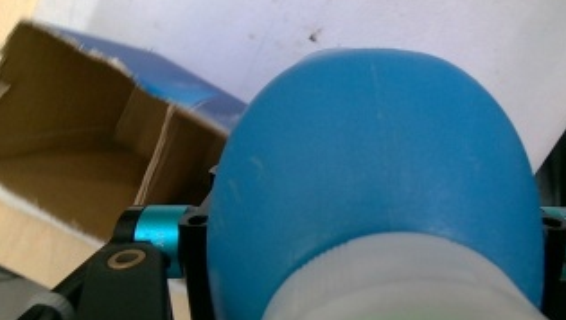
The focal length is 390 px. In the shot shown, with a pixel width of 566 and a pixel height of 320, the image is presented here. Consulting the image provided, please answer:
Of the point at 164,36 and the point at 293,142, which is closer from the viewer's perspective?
the point at 293,142

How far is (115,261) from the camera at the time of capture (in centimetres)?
8.5

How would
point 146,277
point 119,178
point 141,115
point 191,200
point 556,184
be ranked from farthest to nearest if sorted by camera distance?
point 556,184, point 141,115, point 191,200, point 119,178, point 146,277

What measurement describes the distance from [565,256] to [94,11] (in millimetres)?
423

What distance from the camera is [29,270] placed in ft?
1.544

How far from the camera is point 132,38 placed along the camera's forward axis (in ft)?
1.284

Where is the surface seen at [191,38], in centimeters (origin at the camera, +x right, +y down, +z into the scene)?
(-8.5, -11.4, 38.4)

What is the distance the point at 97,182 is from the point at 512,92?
374mm

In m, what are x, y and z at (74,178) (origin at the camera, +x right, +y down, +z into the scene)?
(-0.154, 0.015, 0.305)

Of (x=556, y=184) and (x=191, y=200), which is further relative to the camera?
(x=556, y=184)

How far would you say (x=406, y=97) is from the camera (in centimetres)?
8.6

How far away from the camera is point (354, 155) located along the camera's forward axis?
8.1 centimetres

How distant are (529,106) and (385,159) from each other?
354 mm

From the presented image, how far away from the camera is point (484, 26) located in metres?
0.349

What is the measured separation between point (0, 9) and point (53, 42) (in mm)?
202

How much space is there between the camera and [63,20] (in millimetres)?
397

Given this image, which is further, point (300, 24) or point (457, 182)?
point (300, 24)

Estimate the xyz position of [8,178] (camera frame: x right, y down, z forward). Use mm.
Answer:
(-173, 13, 264)

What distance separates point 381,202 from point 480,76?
33.8cm

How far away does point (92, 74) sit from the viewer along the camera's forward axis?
0.334 meters

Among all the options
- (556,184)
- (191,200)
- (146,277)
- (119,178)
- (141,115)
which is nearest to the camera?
(146,277)

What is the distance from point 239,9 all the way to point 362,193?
335 millimetres

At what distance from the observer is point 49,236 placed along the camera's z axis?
459 millimetres
